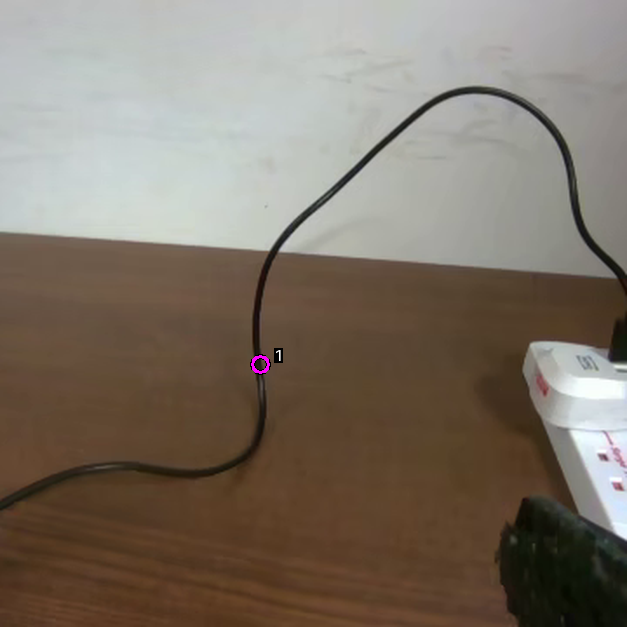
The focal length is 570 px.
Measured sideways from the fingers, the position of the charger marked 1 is 0.009 m right.
